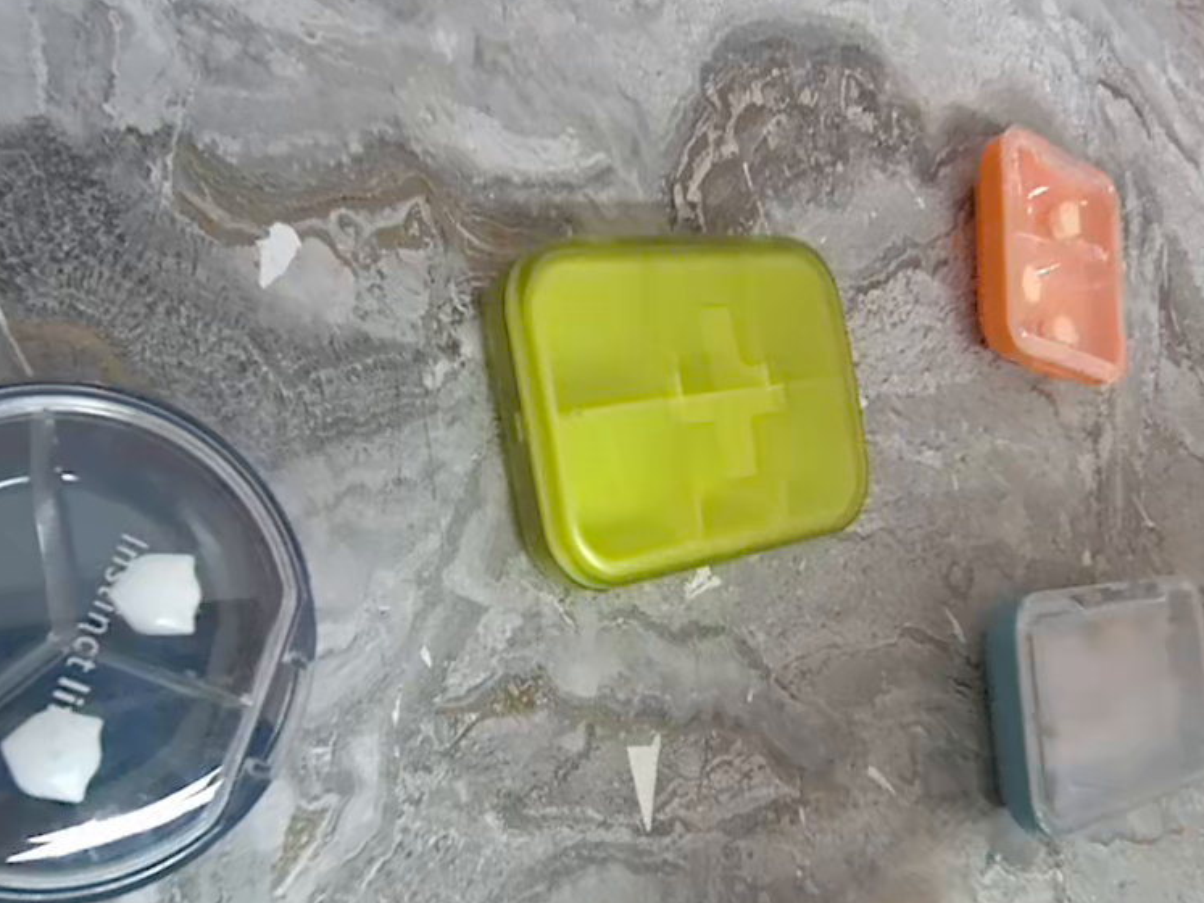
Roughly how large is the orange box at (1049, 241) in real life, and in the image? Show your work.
Real span: about 7.1 cm
Endpoints: (1047, 143), (1053, 377)
Span in pixels = sqrt((1053 - 1047)^2 + (377 - 143)^2) = 234 px
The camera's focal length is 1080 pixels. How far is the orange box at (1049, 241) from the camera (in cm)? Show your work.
Depth = focal length * real span / span in pixels = 1080 * 7.1 / 234 = 32.8 cm
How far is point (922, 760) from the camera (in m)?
0.312
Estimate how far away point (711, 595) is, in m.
0.268
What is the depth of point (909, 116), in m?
0.334
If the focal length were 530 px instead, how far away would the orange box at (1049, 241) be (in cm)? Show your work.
Depth = focal length * real span / span in pixels = 530 * 7.1 / 234 = 16.1 cm
